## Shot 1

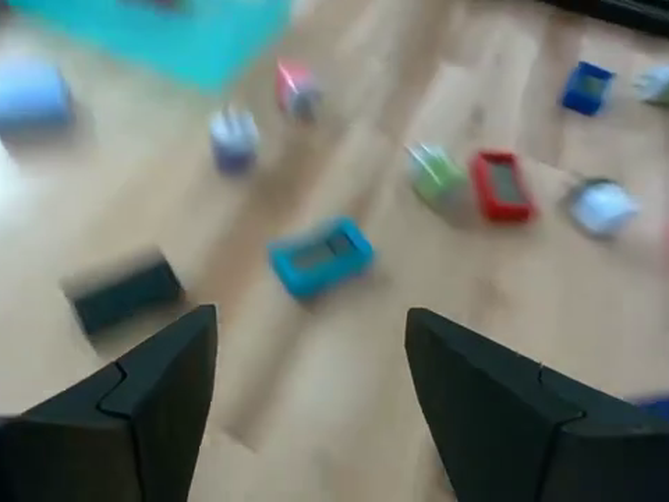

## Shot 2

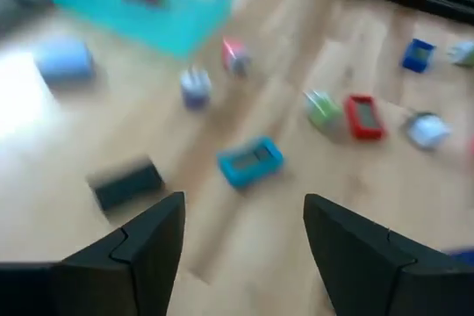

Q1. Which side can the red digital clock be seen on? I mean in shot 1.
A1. right

